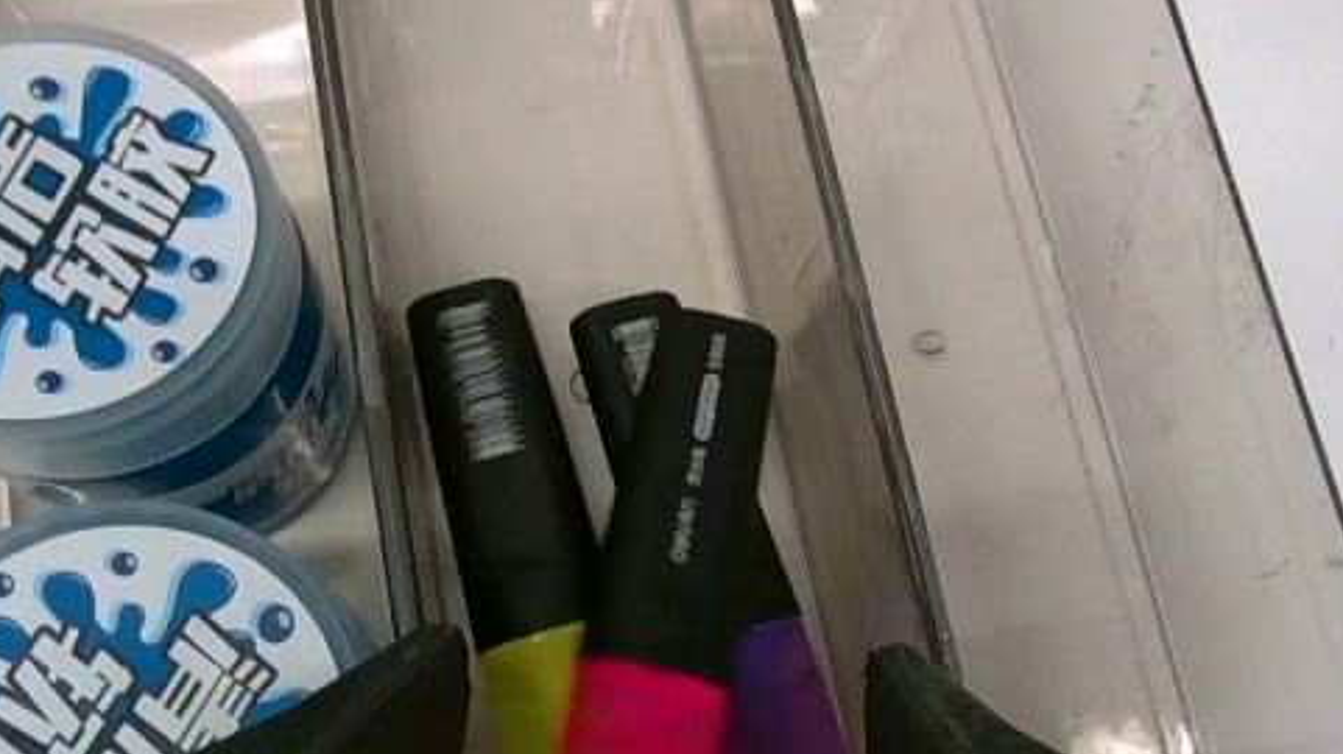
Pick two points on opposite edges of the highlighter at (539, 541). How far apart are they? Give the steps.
Real size ≈ 2.6 cm
Endpoints: (455, 560), (589, 531)
Size in the image = √((589 − 455)² + (560 − 531)²) = 137 px
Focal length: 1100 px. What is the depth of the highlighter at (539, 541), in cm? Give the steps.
Distance = focal length × real size ÷ size in the image = 1100 × 2.6 ÷ 137 = 20.9 cm
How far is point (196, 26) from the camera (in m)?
0.24
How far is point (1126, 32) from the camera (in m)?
0.22
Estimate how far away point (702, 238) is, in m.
0.25
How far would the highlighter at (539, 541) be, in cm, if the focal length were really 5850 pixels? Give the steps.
Distance = focal length × real size ÷ size in the image = 5850 × 2.6 ÷ 137 = 111.0 cm
